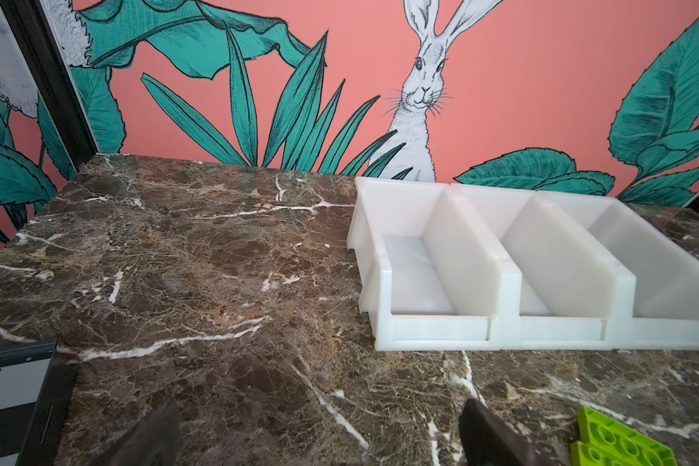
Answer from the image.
### What planar move lines the claw up with the narrow lime green brick located at [647, 456], no forward motion? (Unit: cm)
26.6 centimetres right, 15.5 centimetres down.

### gripper pushed 20 centimetres where it points... still short of the narrow lime green brick located at [647, 456]?
No.

